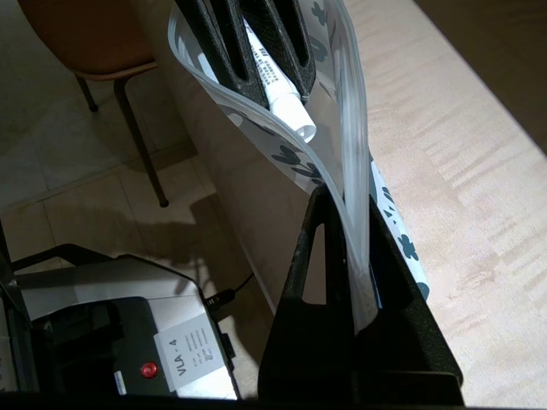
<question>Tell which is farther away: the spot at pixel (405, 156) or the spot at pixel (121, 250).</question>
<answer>the spot at pixel (121, 250)</answer>
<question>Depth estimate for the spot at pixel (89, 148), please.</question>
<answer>117.5 cm</answer>
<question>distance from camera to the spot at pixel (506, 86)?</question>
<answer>26.7 cm</answer>
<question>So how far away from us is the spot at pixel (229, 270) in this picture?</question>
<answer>101.3 cm</answer>
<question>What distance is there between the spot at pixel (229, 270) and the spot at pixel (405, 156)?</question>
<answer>82.6 cm</answer>
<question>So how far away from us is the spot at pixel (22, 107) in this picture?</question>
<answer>124.3 cm</answer>
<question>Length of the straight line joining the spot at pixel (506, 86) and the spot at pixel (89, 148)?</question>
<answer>117.3 cm</answer>
